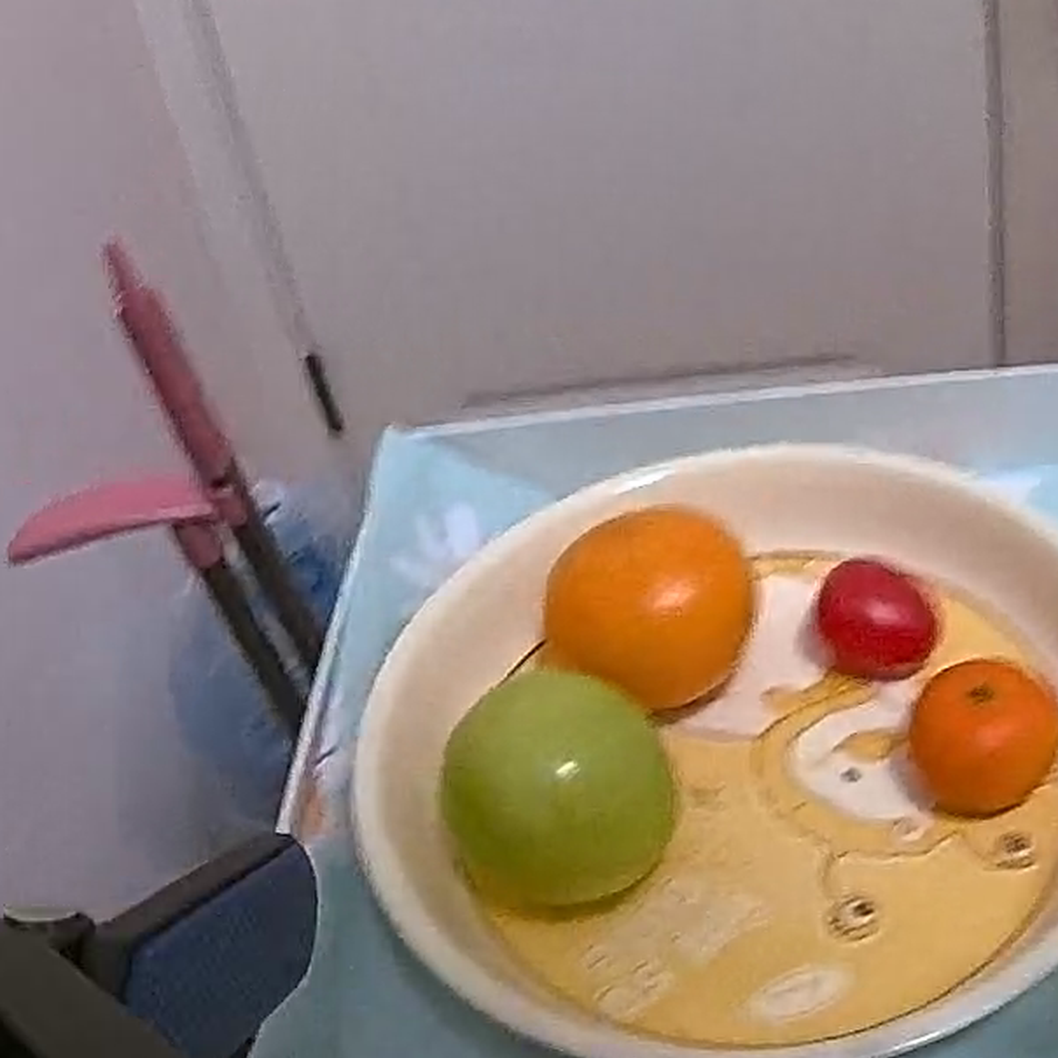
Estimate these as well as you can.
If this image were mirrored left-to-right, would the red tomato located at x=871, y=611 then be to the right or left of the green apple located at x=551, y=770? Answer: left
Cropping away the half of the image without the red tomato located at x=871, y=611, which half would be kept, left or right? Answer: right
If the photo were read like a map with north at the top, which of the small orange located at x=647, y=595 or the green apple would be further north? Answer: the small orange
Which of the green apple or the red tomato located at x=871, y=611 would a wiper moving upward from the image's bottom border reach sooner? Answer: the green apple
